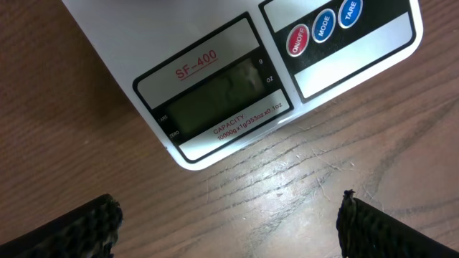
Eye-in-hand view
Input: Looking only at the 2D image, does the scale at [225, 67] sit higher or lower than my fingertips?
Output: Higher.
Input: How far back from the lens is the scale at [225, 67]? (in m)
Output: 0.118m.
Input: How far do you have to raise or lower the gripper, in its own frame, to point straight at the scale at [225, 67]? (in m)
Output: 0.049m up.
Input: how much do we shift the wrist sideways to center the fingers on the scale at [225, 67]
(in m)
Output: 0.002m to the left.
